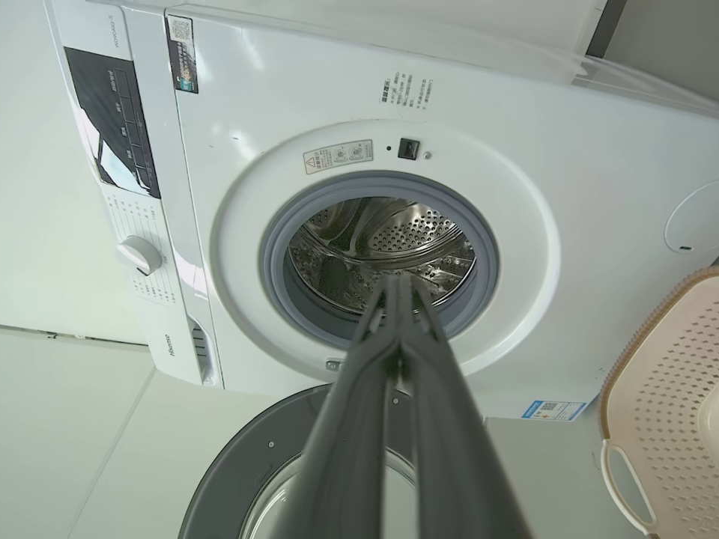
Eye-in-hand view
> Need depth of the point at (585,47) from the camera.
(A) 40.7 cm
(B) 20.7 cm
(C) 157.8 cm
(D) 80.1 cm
D
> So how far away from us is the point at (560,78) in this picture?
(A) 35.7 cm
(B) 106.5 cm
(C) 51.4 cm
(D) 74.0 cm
A
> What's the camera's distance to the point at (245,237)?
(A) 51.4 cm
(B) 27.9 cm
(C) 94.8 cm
A
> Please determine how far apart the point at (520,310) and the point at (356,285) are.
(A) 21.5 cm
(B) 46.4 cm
B
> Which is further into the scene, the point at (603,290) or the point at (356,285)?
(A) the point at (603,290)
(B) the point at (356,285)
B
